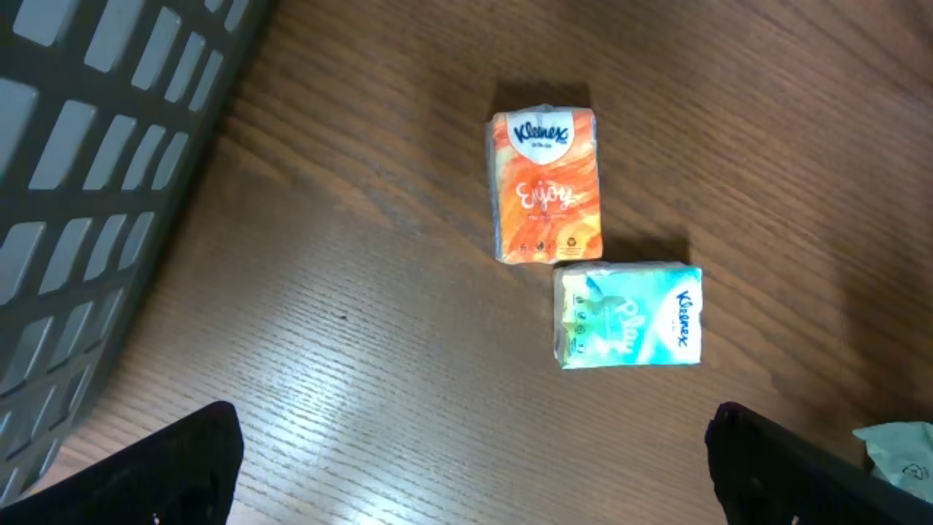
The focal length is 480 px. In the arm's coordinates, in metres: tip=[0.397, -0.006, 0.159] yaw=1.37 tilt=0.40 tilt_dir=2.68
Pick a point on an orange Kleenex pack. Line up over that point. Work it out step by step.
Orange Kleenex pack: pixel (540, 137)
Spot straight below the gripper: (435, 304)
Offset right in the picture ≈ 0.049 m
Offset up in the picture ≈ 0.085 m
Picture right, in the arm's axes = (cos(yaw), sin(yaw)) = (cos(1.37), sin(1.37)) = (0.199, 0.980)
Picture up, in the arm's axes = (-sin(yaw), cos(yaw)) = (-0.980, 0.199)
Move = offset right × picture right + offset up × picture up = 0.049 × (0.199, 0.980) + 0.085 × (-0.980, 0.199) = (-0.074, 0.065) m
New position = tip + move = (0.397, -0.006) + (-0.074, 0.065) = (0.323, 0.059) m
Length of the move = √((-0.074)² + 0.065²) = 0.098 m
Lined up already (within 0.02 m)? 0.098 ≥ 0.02, so no
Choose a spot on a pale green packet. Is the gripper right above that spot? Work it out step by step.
Pale green packet: pixel (627, 305)
Spot straight below the gripper: (435, 304)
Offset right in the picture ≈ 0.094 m
Offset up in the picture ≈ 0.004 m
Picture right, in the arm's axes = (cos(yaw), sin(yaw)) = (cos(1.37), sin(1.37)) = (0.199, 0.980)
Picture up, in the arm's axes = (-sin(yaw), cos(yaw)) = (-0.980, 0.199)
Move = offset right × picture right + offset up × picture up = 0.094 × (0.199, 0.980) + 0.004 × (-0.980, 0.199) = (0.015, 0.093) m
New position = tip + move = (0.397, -0.006) + (0.015, 0.093) = (0.412, 0.087) m
Length of the move = √(0.015² + 0.093²) = 0.094 m
Lined up (within 0.02 m)? 0.094 ≥ 0.02, so no
